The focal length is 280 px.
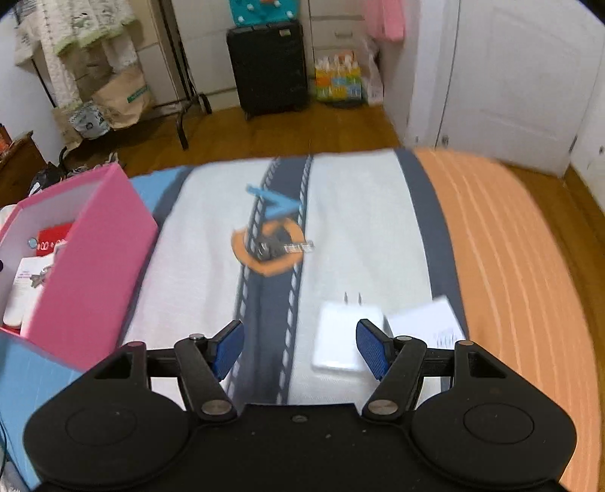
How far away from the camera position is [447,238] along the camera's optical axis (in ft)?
0.839

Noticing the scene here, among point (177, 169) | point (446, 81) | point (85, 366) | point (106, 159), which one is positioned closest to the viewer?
point (85, 366)

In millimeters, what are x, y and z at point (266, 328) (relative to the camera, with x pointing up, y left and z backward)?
(-56, 29, -229)

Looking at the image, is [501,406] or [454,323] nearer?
[501,406]

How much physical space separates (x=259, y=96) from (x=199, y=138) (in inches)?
15.13

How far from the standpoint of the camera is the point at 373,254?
259 mm

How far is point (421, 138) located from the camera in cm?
105.1

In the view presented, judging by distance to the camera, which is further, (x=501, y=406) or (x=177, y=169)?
(x=177, y=169)

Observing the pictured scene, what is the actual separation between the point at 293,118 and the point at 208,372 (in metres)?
1.477

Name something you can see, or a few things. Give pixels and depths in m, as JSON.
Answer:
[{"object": "black suitcase", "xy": [270, 64], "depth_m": 1.117}, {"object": "white box", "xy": [425, 322], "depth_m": 0.194}, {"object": "white plug charger", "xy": [346, 334], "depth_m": 0.200}]

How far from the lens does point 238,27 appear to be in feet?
3.156

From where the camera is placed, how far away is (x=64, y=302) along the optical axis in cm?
17.3

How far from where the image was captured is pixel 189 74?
4.125 ft

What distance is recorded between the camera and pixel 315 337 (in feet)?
0.721

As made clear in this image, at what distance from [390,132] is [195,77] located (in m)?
1.125

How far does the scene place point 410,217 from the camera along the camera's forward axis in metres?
0.279

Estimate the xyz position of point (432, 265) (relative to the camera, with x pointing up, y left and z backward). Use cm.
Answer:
(-0.4, -12.2, -24.1)

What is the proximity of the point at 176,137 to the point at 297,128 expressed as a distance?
2.266 feet
